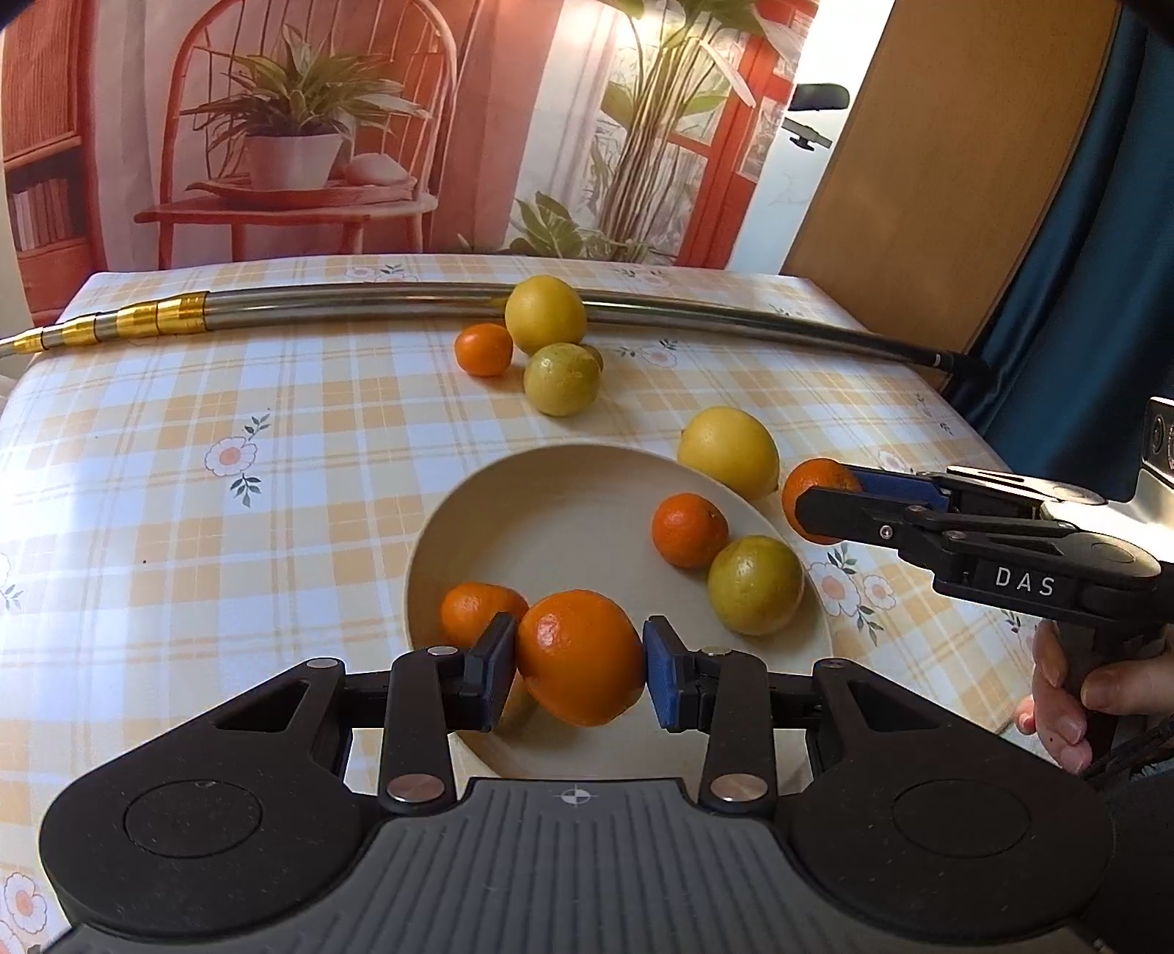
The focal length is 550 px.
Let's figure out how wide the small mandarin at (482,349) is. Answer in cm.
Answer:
4 centimetres
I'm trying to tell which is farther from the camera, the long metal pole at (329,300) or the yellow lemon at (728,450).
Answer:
the long metal pole
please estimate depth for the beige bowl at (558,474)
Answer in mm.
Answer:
285 millimetres
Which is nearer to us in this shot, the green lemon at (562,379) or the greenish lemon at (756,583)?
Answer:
the greenish lemon
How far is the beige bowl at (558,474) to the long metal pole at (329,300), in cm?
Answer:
22 centimetres
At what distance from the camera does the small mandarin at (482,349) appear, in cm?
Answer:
34 centimetres
